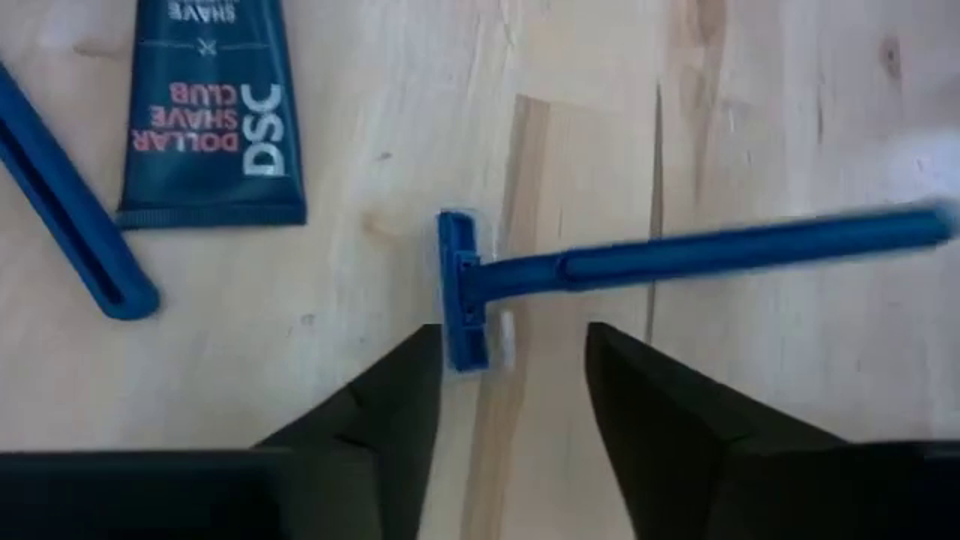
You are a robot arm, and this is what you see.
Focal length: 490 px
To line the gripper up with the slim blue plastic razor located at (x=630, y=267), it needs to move 2.2 cm to the right.
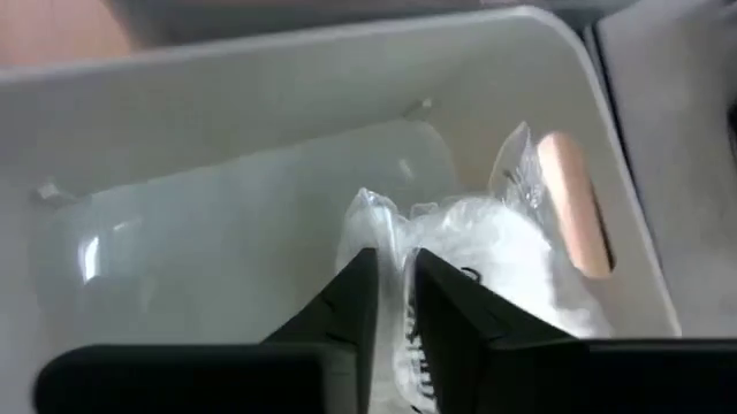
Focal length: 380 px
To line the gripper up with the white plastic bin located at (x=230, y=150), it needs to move 6.4 cm to the left.
